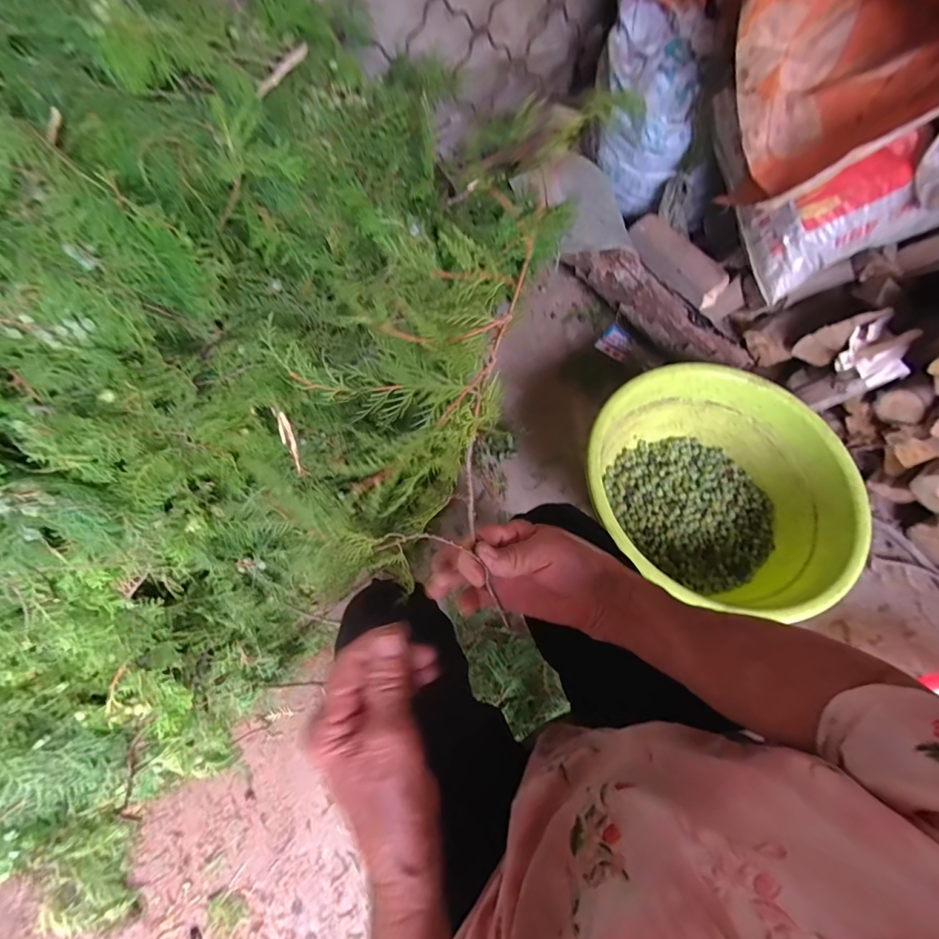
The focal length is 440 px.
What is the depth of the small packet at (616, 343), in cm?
109.2
